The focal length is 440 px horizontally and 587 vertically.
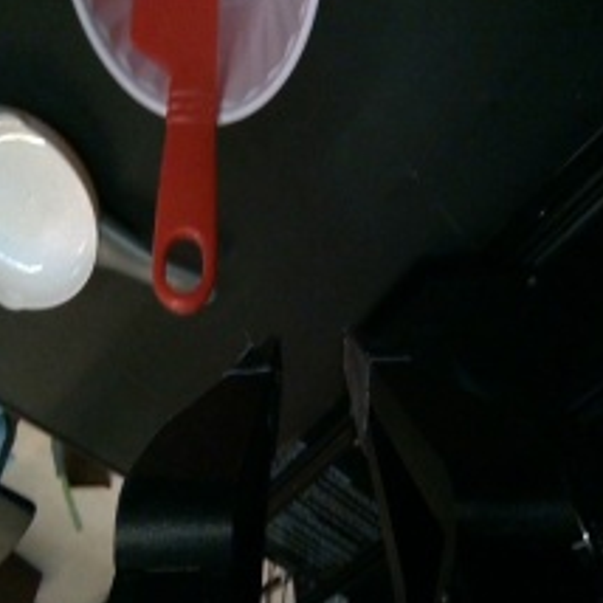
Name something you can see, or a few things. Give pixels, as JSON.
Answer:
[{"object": "red spatula", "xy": [190, 12]}, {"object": "red spoon", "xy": [184, 139]}]

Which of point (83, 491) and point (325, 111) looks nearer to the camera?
point (325, 111)

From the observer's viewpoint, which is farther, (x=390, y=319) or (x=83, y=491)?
(x=83, y=491)

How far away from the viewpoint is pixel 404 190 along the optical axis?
1.092ft

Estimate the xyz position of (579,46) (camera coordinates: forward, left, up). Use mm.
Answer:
(283, -176, 121)

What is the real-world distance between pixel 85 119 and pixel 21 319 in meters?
0.179

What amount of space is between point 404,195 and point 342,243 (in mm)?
55

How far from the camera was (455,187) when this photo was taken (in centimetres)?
33.3

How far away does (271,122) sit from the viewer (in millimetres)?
307

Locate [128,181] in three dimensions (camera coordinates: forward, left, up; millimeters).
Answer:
(322, 128, 66)

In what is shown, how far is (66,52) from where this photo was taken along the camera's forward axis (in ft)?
0.915

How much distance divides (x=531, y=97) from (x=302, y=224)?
0.171 m

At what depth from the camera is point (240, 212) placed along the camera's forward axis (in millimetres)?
343

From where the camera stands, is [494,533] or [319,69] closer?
[494,533]

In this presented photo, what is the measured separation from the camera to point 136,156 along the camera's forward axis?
31.3 cm

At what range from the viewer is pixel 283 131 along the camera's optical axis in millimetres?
311

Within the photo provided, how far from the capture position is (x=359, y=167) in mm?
324

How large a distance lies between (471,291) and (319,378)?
15.0 centimetres
